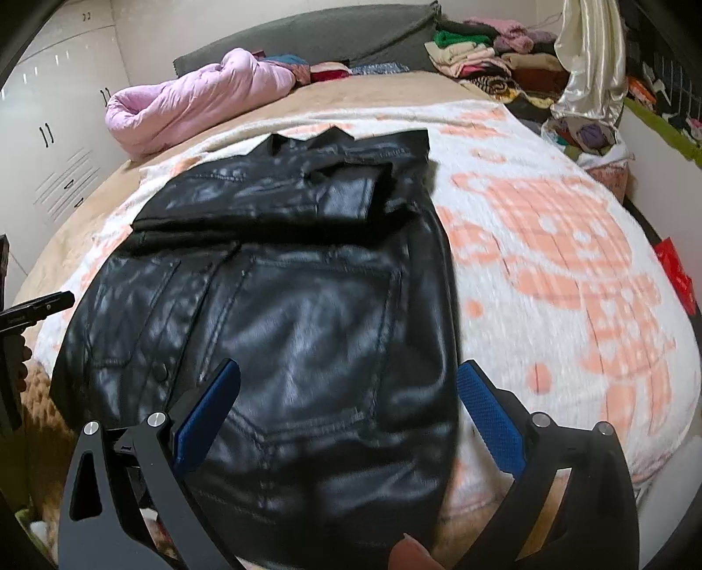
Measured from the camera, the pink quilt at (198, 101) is 76.7 centimeters away.
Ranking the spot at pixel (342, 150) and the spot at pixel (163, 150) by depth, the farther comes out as the spot at pixel (163, 150).
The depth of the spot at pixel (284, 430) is 14.7 centimeters.
